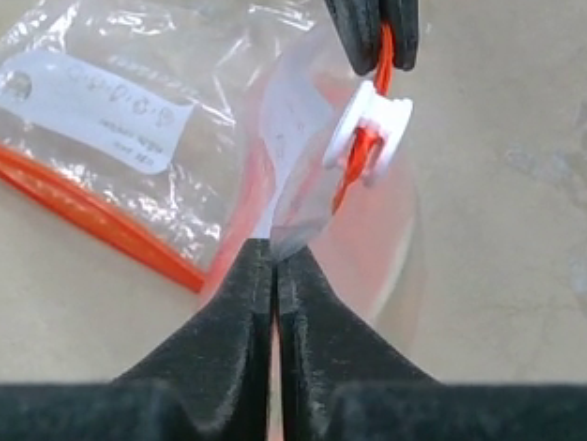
1. I want to know how far the spot at pixel column 107, row 130 is from the camera. Roughly is fine.
46 centimeters
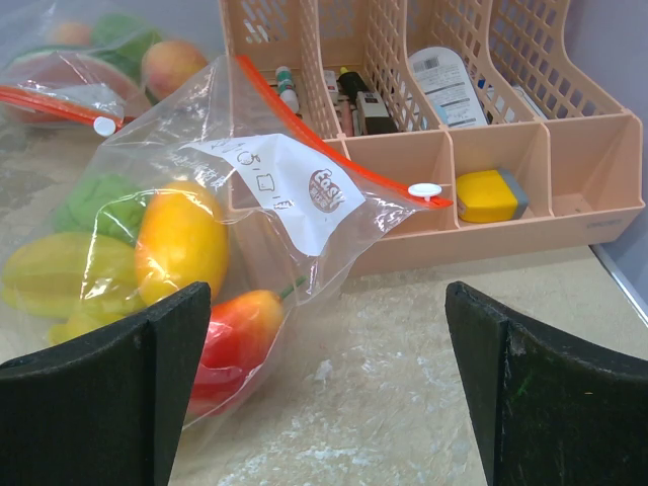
2. I want to know how far the spot at pixel column 185, row 44 is from the camera. Roughly is fine.
43 centimeters
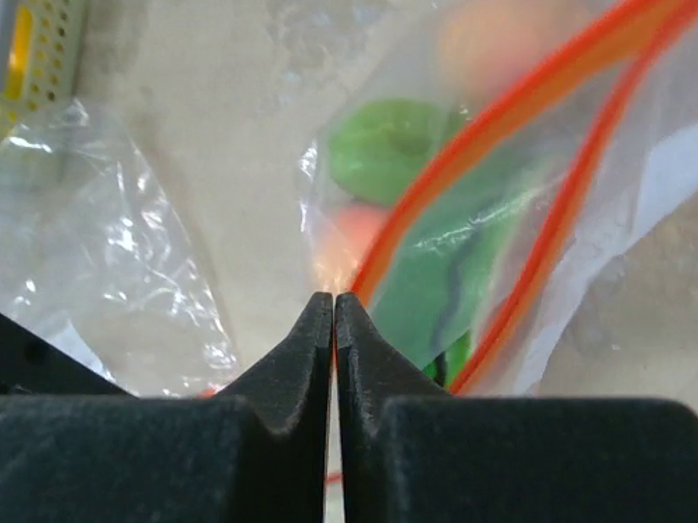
3. I want to know how far the spot at pixel column 551, row 28 is from the camera. Roughly is fine.
30 centimeters
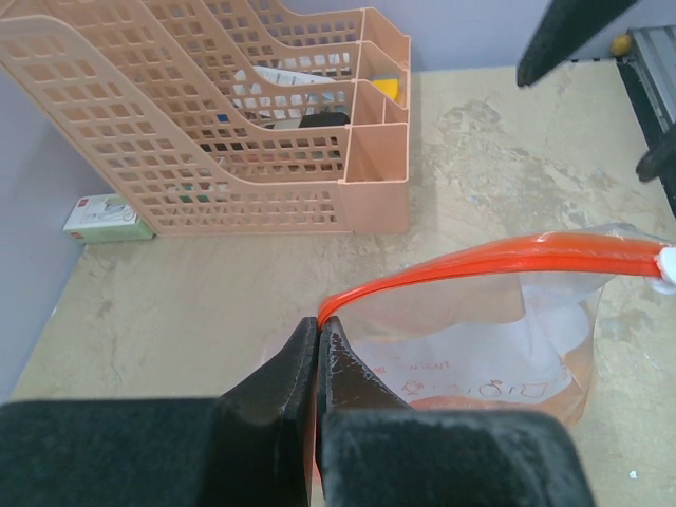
4. I want to know how far the spot at pixel column 420, row 56 is from the camera. Roughly is fine.
65 centimeters
